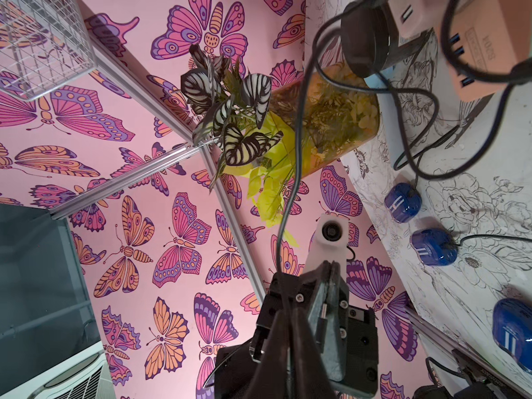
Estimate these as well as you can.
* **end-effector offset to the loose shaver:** Right 24cm, down 14cm, forward 9cm.
